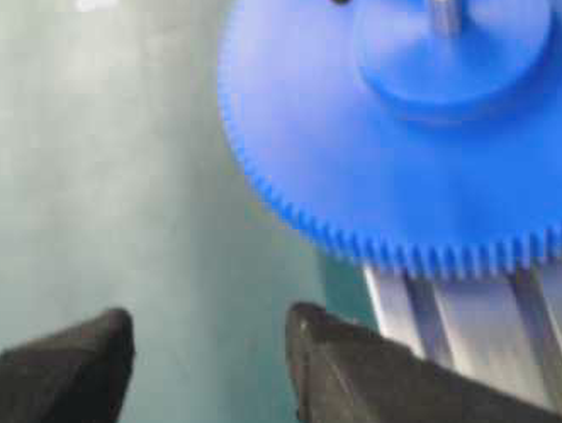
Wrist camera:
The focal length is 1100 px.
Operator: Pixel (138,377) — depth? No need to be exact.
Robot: It's roughly 366 millimetres from the lens.
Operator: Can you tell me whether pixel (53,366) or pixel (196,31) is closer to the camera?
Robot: Pretty sure it's pixel (53,366).
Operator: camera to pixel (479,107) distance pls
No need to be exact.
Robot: Its depth is about 327 millimetres.
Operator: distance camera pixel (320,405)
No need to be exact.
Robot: Maybe 141 millimetres.
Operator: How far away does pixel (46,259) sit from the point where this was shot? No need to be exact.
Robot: Estimated at 400 millimetres.
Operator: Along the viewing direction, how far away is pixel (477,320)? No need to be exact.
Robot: It's about 335 millimetres away.
